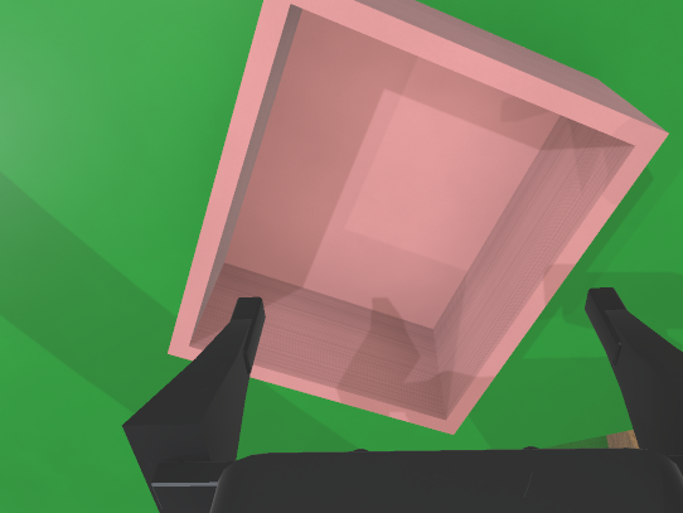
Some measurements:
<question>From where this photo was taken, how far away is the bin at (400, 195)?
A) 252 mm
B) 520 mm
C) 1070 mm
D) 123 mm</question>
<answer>A</answer>
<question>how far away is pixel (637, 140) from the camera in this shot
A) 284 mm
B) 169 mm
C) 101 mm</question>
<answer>B</answer>
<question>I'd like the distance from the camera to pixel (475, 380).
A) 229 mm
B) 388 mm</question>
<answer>A</answer>
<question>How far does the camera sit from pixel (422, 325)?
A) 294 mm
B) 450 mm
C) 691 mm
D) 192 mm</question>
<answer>A</answer>
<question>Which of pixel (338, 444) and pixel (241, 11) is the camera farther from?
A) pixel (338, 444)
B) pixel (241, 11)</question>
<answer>A</answer>
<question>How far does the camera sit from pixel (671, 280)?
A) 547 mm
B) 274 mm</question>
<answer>B</answer>
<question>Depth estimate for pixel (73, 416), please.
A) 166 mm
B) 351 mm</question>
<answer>B</answer>
